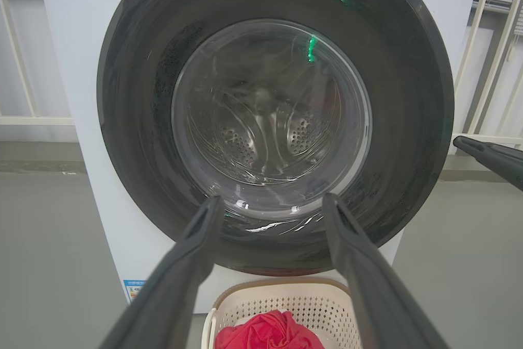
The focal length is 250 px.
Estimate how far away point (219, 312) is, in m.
0.485
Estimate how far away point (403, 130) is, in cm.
37.1
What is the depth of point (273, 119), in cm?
44.0
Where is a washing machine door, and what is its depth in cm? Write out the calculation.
Position in the image: (404, 132)
Opposite edges: (100, 126), (451, 126)
Apparent span = 451 - 100 = 351 px
True span ≈ 49.1 cm
Distance = focal length · true span / apparent span = 250 · 49.1 / 351 = 35.0 cm
